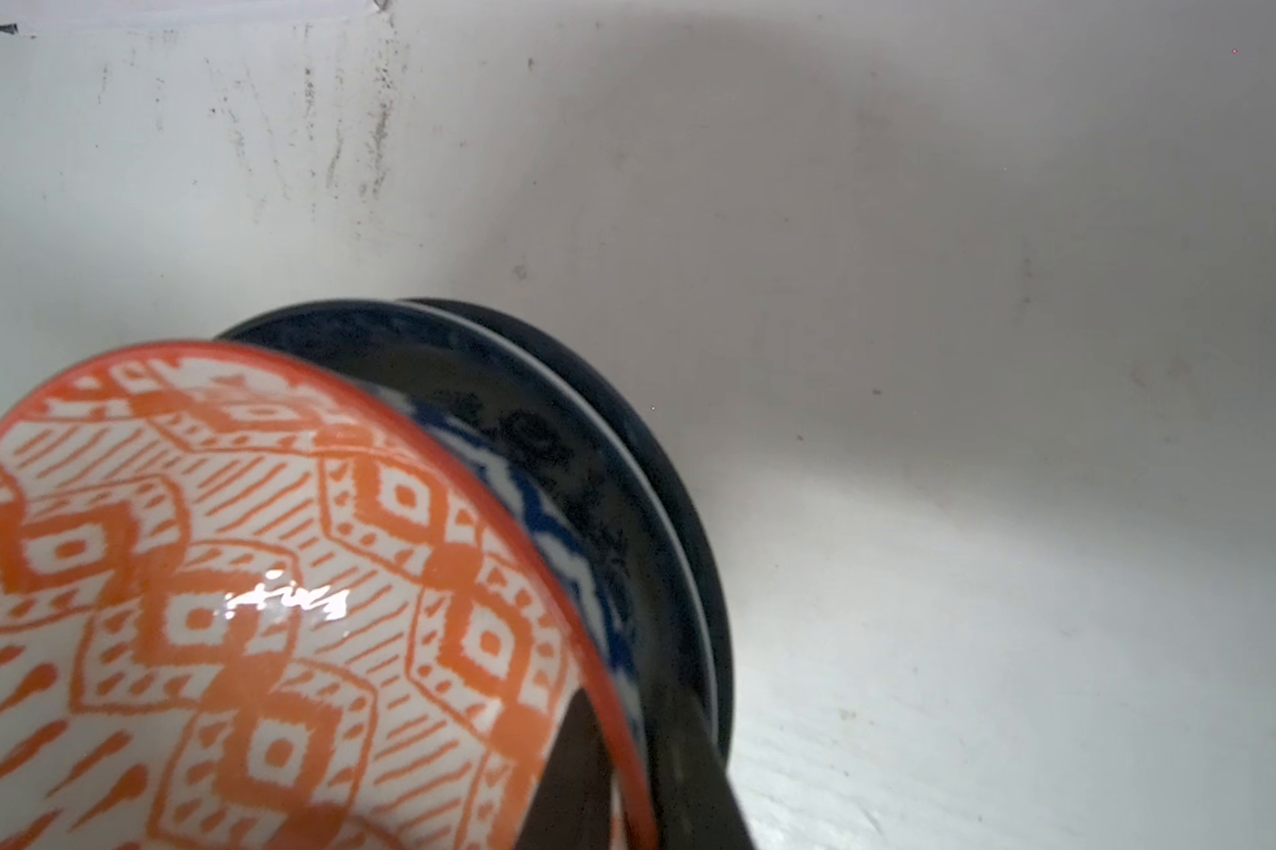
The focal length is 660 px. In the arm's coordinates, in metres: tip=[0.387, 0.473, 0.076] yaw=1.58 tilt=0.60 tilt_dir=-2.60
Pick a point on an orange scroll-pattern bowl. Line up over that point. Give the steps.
Orange scroll-pattern bowl: at (252, 656)
Where the gripper would land: (714, 587)
Offset right in the picture ≈ -0.084 m
Offset up in the picture ≈ -0.006 m
Picture right, in the arm's axes = (cos(yaw), sin(yaw)) = (cos(1.58), sin(1.58)) = (-0.009, 1.000)
Picture up, in the arm's axes = (-sin(yaw), cos(yaw)) = (-1.000, -0.009)
Move = offset right * picture right + offset up * picture up = -0.084 * (-0.009, 1.000) + (-0.006) * (-1.000, -0.009) = (0.007, -0.084) m
New position = tip + move = (0.387, 0.473) + (0.007, -0.084) = (0.394, 0.389) m
Distance to move = sqrt(0.007^2 + (-0.084)^2) = 0.084 m
Lined up already (within 0.02 m)? 0.084 >= 0.02, so no
